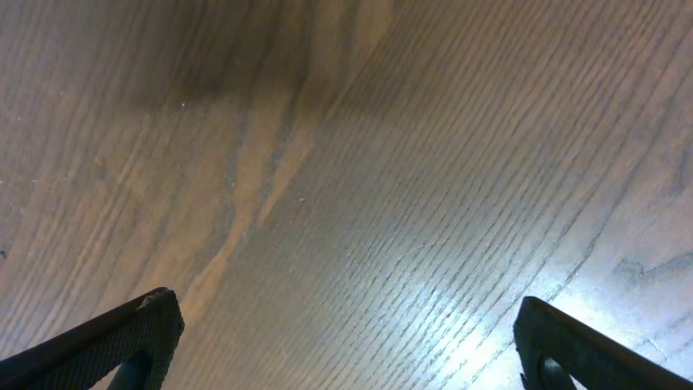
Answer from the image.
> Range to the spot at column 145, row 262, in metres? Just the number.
0.224
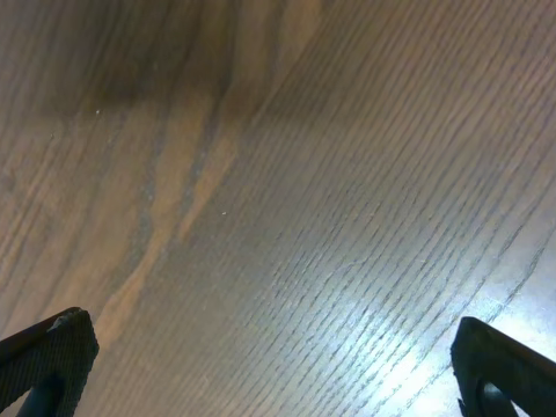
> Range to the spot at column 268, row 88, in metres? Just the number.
0.194
